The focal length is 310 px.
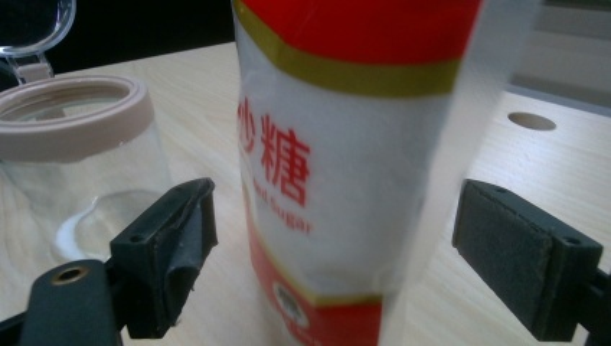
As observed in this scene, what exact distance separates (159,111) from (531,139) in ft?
1.359

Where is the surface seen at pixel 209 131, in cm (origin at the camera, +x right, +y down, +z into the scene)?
(-10.2, -4.4, 33.4)

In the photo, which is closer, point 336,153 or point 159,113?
point 336,153

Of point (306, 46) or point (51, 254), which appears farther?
point (51, 254)

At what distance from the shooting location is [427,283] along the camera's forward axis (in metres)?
0.180

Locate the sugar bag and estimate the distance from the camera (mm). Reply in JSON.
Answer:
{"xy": [346, 144], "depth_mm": 77}

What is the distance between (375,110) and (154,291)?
0.062 metres

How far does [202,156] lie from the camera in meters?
0.294

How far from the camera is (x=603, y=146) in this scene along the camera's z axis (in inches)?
12.00

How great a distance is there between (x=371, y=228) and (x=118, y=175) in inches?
5.67

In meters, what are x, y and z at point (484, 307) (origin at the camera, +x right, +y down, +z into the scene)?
(0.097, 0.073, 0.167)

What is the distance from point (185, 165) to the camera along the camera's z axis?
0.927ft

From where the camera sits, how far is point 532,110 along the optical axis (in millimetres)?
375

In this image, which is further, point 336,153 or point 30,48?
point 30,48

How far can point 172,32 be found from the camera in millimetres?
769

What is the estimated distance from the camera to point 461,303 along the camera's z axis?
0.556ft

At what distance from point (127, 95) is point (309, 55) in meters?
0.131

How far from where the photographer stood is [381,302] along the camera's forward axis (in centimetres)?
10.0
